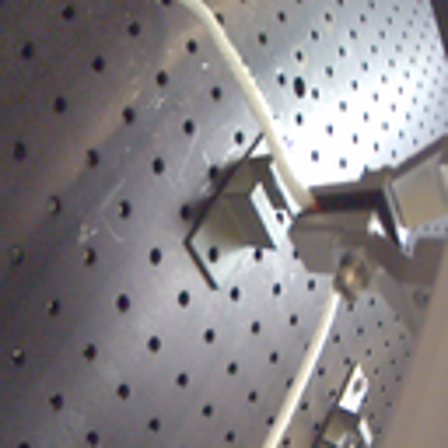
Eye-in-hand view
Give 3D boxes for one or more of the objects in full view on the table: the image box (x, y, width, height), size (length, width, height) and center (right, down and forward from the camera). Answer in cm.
- metal bracket: [186, 140, 112, 147], [6.6, 4.2, 3.0], [1.4, -0.2, 20.1] cm

